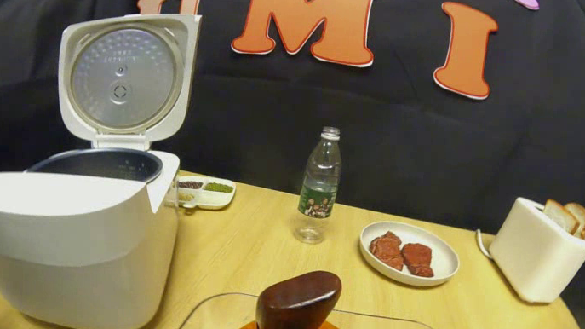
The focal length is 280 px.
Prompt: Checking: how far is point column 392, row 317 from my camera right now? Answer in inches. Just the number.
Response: 11.5

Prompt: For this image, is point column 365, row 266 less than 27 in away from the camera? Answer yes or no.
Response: yes

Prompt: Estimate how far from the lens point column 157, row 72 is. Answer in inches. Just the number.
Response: 13.7

